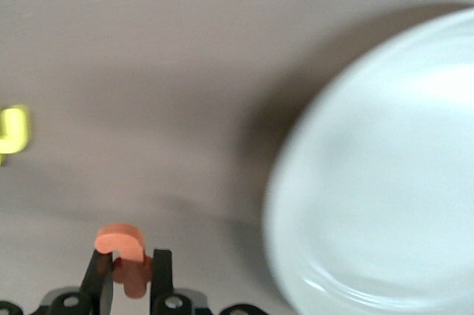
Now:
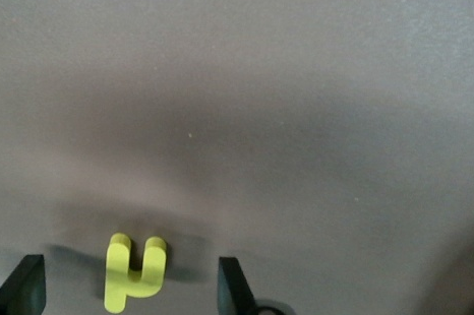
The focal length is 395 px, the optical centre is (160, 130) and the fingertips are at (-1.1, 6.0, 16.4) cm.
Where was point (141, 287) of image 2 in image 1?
[8, 145]
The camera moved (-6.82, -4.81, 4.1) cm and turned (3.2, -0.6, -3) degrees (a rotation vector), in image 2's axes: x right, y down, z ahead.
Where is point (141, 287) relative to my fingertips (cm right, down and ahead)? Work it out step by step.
Same point in image 1: (8, 145)
Lens distortion: small
Without the rotation = (8, 145) rotated by (-3.2, 0.6, 3) degrees = (11, 159)
Parallax in x = 11 - 141 = -130 px
Pixels from centre = 11 - 160 = -149 px
Depth = (focal length * move right - pixels from centre * move ahead) / parallax = (395 * (-6.82) - (-149) * 4.1) / (-130) = (-2693.9 - (-610.9)) / (-130) = -2083 / (-130) = 16.0 cm
Right of the camera = (x - centre x) * depth / focal length = (141 - 160) * 16.0 / 395 = -0.8 cm
Down from the camera = (y - centre y) * depth / focal length = (287 - 130) * 16.0 / 395 = 6.4 cm
Offset = (right, down, depth) - fingertips = (-0.8, 6.4, 16.0) - (-1.1, 6.0, 16.4) = (0.3, 0.4, -0.4) cm
Between the fingers? yes
